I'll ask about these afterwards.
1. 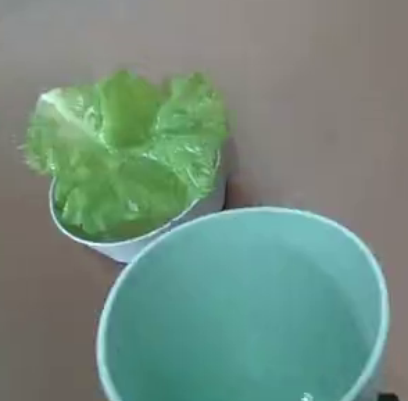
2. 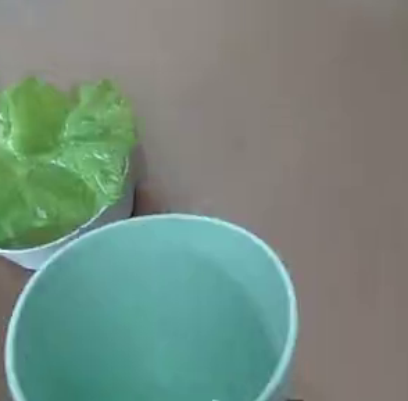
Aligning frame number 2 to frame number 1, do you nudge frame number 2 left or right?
right
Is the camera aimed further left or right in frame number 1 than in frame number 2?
left
